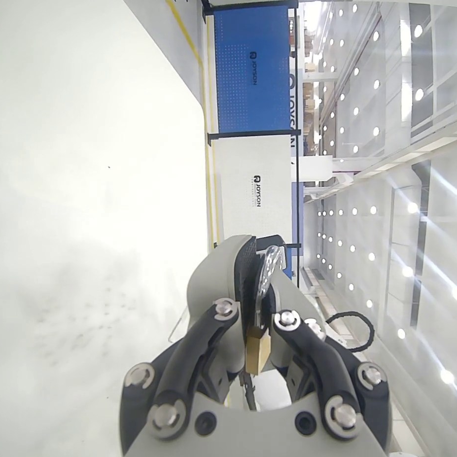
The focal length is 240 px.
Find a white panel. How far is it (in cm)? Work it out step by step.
Pixel: (251, 162)
Endpoints: (216, 190), (291, 188)
Size in the image = √((291 - 216)² + (190 - 188)²) = 75 px
Actual size ≈ 89.3 cm
Distance = focal length × actual size / size in the image = 240 × 89.3 / 75 = 285.8 cm
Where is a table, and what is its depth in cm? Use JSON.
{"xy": [53, 147], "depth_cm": 19.3}
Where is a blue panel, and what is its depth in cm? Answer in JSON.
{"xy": [251, 98], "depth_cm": 256.7}
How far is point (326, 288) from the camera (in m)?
7.39
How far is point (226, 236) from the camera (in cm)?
297.5
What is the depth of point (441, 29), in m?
3.11
